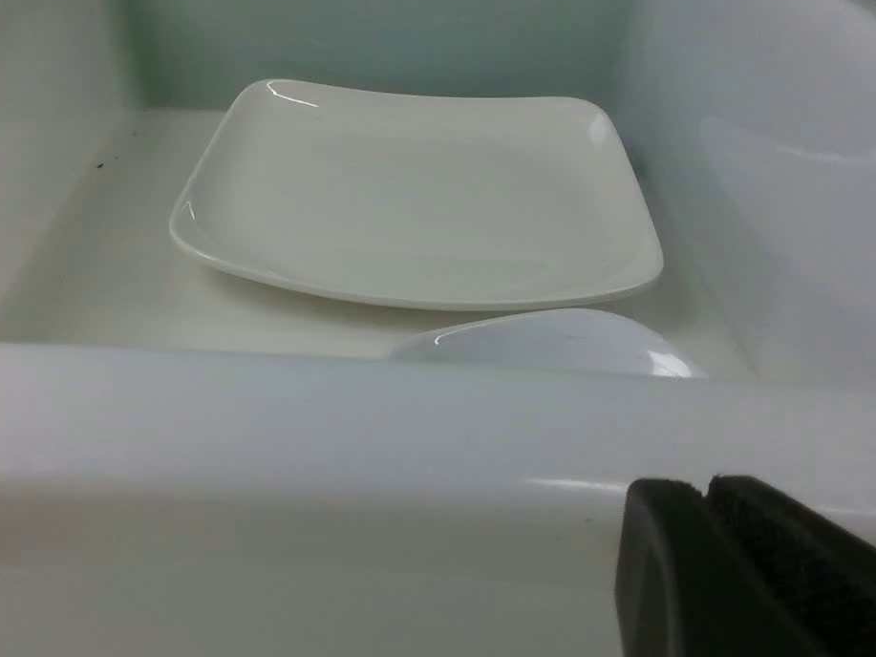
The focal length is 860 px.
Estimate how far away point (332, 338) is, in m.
0.372
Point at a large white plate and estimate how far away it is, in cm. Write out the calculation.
Position in the image: (415, 201)
Edges: (187, 183), (647, 212)
Size in the image = sqrt((647 - 187)^2 + (212 - 183)^2) = 461 px
Real size ≈ 23.7 cm
Distance from the camera = focal length * real size / size in the image = 860 * 23.7 / 461 = 44.2 cm
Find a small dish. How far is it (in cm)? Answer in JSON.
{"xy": [575, 338], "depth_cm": 32.5}
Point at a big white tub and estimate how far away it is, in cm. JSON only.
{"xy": [771, 90], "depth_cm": 37.7}
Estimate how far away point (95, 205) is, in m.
0.467
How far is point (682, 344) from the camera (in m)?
0.383
